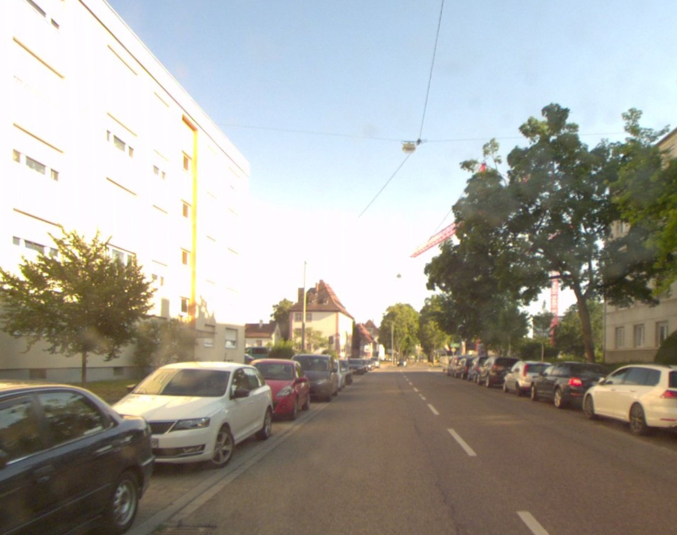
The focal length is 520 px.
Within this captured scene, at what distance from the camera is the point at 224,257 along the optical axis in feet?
119

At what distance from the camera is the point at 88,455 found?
4.16 metres

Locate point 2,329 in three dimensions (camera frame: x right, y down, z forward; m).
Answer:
(-10.53, 2.07, 17.39)

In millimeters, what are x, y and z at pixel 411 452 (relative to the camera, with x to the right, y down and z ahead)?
(1231, 3040, 8153)

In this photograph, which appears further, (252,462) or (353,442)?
(353,442)

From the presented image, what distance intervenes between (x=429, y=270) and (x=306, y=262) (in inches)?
796

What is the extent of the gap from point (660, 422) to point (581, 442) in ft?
5.54

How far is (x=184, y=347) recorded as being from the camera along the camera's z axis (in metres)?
25.0

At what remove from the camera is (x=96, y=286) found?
1551cm

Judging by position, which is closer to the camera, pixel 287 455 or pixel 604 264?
pixel 287 455

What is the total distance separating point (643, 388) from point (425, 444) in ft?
15.1

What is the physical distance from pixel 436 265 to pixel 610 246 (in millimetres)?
9903

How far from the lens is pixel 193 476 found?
7148 mm

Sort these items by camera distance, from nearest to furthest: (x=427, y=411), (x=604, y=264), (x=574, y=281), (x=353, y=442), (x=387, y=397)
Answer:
(x=353, y=442) < (x=427, y=411) < (x=387, y=397) < (x=604, y=264) < (x=574, y=281)

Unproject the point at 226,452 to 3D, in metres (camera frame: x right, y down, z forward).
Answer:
(-1.58, 2.62, 7.22)

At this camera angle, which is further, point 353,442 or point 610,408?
point 610,408

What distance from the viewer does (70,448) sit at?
14.2 feet

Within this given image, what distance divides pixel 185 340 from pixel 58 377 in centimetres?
557

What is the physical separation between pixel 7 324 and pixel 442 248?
722 inches

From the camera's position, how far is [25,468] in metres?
3.51

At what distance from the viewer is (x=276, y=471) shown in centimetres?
749

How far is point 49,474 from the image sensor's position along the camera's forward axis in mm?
3666

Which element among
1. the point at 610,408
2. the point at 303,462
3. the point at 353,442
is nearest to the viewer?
the point at 303,462
